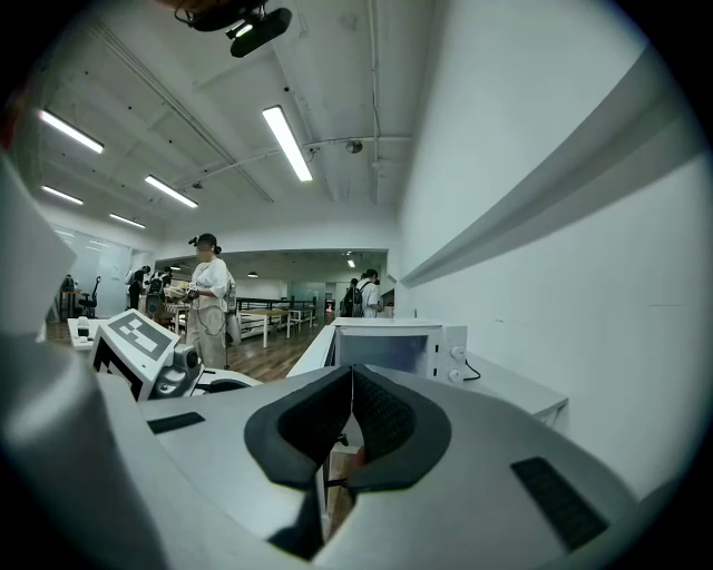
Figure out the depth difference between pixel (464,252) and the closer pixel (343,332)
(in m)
Looks like 0.60 meters.
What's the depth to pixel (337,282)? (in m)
Around 4.67 meters.
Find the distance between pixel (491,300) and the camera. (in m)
I'd say 0.78 meters.
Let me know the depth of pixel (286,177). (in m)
Estimated at 2.79 meters.
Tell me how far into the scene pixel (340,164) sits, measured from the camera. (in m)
Somewhere near 2.37 meters.
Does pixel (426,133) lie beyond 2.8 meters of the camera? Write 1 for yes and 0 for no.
0
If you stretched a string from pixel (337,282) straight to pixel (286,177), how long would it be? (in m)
approx 2.87 meters
